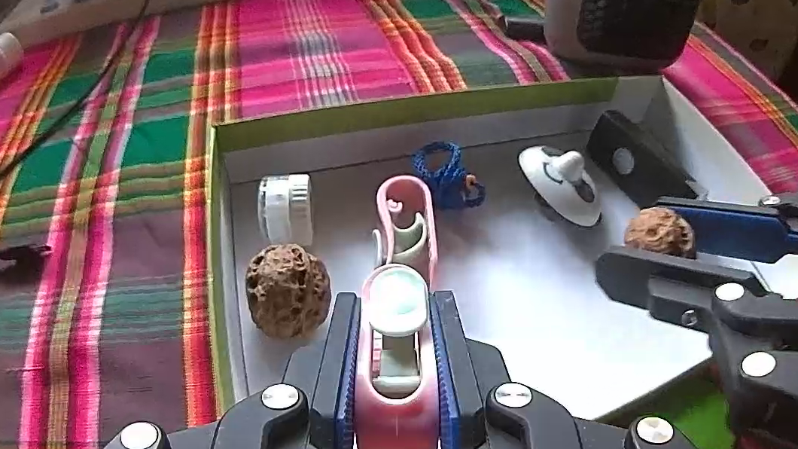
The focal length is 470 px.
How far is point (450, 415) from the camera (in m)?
0.075
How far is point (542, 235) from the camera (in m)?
0.192
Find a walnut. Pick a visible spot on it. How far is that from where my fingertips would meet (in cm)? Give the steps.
Where the fingertips would meet: pixel (392, 309), depth ≈ 13.1 cm
Walnut: pixel (286, 279), depth ≈ 14.0 cm
Forward = object depth − fingertip depth = 14.0 − 13.1 = 0.9 cm
Right of the fingertips ≈ -3.3 cm
Down from the fingertips ≈ -0.6 cm
Straight-line distance = √(forward² + right² + down²) = √(0.9² + (-3.3)² + (-0.6)²) = 3.5 cm
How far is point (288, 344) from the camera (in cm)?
15.2
